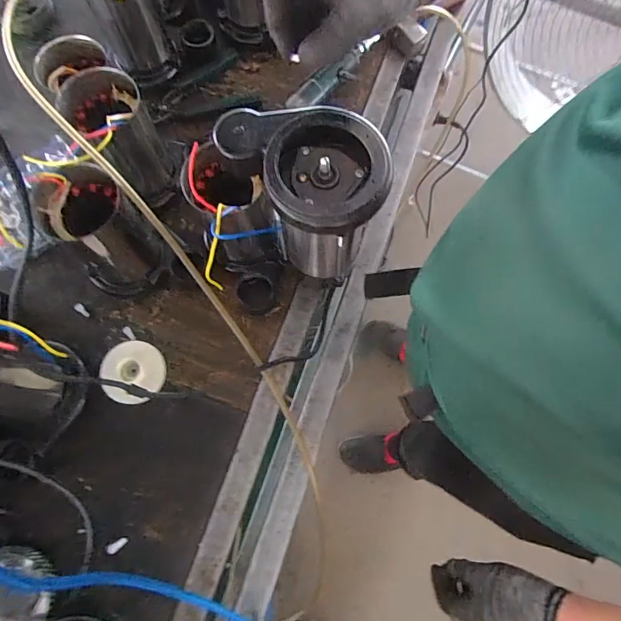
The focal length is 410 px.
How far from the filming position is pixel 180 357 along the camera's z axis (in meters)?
0.561

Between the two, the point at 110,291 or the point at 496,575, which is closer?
the point at 496,575

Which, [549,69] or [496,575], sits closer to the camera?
[496,575]

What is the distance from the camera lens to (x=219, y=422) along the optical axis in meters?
0.548

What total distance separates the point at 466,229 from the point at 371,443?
3.441ft

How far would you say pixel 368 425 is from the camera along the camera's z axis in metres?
1.303

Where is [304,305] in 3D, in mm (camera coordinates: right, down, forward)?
(-9, -7, 585)

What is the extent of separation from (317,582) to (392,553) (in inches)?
8.69

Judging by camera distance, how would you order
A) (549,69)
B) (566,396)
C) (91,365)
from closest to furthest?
(566,396) → (91,365) → (549,69)

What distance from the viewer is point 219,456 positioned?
53.9 cm

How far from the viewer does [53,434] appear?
0.507 metres

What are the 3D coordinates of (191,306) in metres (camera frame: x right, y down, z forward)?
(-0.167, -0.006, 0.582)

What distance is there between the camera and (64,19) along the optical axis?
0.710 meters

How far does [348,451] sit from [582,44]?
1.244 metres

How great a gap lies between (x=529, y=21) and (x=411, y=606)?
1.509 m

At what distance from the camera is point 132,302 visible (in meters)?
0.583

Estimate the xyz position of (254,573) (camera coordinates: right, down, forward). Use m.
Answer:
(-0.067, 0.314, 0.494)

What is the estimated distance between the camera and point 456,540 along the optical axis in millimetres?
1125

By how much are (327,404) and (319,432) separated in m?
0.038

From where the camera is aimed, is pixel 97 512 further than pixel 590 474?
Yes

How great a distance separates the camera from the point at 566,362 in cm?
22.3

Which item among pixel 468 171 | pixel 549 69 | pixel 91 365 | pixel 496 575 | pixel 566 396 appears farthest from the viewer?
pixel 468 171

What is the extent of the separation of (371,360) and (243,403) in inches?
33.63
